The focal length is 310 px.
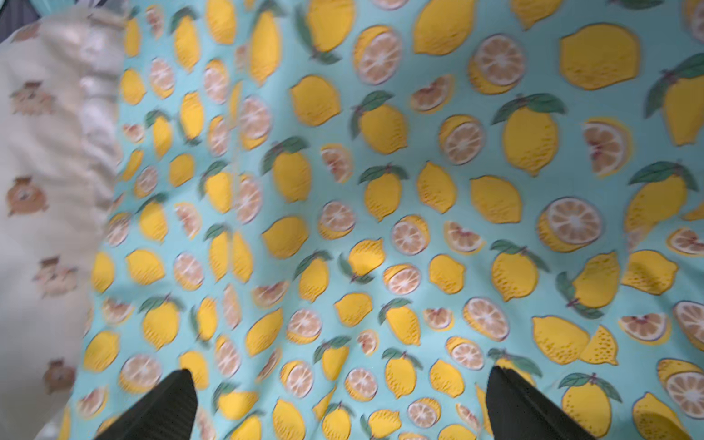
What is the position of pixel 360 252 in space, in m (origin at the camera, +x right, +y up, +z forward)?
(0.005, -0.018, 0.186)

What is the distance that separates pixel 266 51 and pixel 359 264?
0.121m

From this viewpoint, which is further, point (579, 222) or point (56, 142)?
point (56, 142)

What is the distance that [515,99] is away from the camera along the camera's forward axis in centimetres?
14.6

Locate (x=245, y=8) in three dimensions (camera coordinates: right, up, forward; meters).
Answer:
(-0.057, 0.105, 0.156)

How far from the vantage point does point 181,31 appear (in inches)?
7.08

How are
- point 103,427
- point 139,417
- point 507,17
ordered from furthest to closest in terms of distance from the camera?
point 103,427 > point 507,17 > point 139,417

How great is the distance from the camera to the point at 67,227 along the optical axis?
0.782 feet

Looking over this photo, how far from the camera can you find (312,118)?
0.158 meters

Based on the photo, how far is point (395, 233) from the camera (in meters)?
0.180

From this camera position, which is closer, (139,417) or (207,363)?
(139,417)

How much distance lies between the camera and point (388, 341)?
19.8 centimetres

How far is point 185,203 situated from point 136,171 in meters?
0.057

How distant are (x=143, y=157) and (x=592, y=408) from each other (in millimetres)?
311

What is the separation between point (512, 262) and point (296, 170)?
12.3 cm

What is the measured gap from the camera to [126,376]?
0.215 m

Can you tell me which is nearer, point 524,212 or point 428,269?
point 524,212

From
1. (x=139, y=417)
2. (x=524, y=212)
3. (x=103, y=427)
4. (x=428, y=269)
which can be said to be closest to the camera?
(x=139, y=417)

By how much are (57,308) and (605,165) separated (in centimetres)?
37.8

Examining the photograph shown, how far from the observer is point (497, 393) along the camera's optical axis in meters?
0.101

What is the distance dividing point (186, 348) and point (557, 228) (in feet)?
0.780

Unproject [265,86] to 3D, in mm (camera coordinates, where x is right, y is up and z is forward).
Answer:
(-44, 63, 151)

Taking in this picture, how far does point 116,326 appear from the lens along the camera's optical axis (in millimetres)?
216
